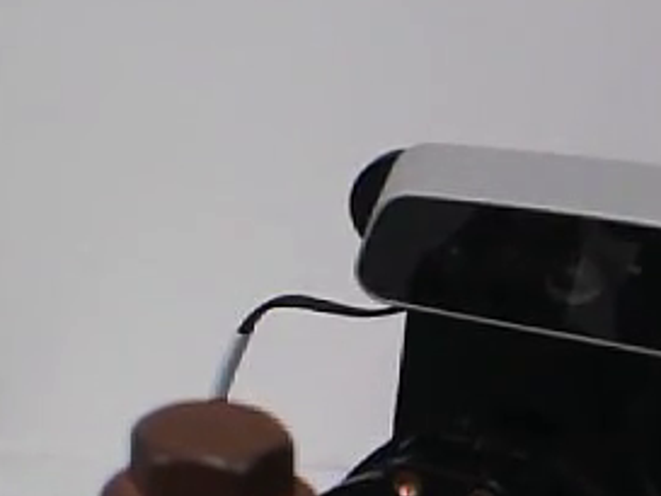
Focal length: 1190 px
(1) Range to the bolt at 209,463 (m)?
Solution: approx. 0.096m
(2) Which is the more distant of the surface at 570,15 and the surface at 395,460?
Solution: the surface at 570,15
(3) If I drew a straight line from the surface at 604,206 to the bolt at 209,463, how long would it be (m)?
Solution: approx. 0.116m
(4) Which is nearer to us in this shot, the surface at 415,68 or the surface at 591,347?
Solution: the surface at 591,347
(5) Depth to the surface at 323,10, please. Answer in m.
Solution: approx. 0.701m
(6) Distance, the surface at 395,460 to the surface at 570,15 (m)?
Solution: approx. 0.521m
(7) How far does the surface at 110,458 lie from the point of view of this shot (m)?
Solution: approx. 0.825m
